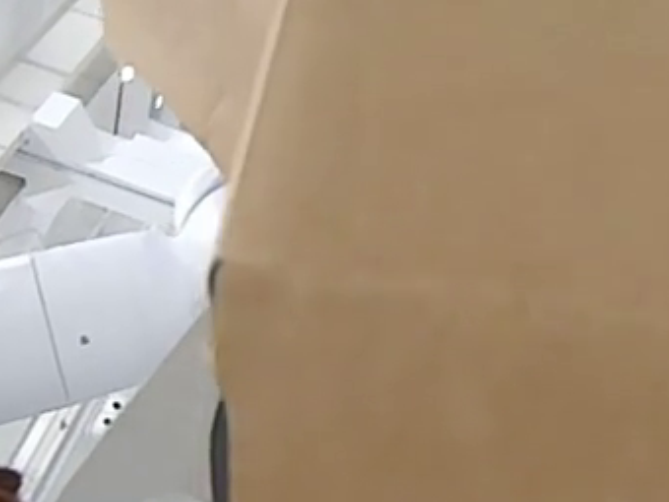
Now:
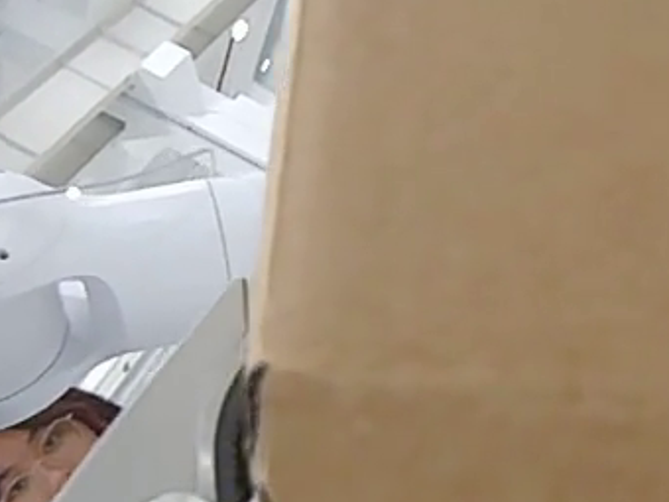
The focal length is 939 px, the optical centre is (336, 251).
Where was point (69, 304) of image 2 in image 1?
out of view
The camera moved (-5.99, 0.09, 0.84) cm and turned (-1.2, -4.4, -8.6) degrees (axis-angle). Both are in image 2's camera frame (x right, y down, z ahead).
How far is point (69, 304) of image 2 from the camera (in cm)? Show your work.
Match in image 1: out of view, so can't triangulate
Depth ≈ 48.9 cm
